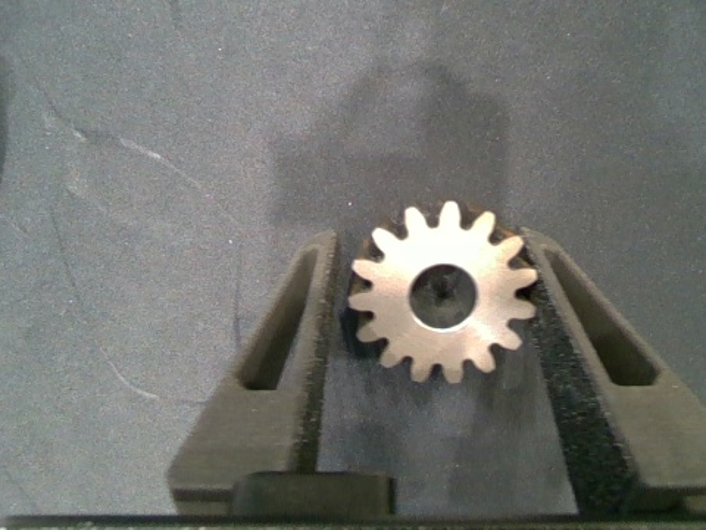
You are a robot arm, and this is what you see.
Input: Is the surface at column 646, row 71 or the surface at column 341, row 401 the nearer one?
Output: The surface at column 646, row 71
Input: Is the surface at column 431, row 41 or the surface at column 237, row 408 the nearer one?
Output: The surface at column 237, row 408
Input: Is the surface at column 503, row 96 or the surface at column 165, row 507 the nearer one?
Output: The surface at column 503, row 96
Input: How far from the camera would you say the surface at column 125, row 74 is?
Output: Approx. 12.7 centimetres
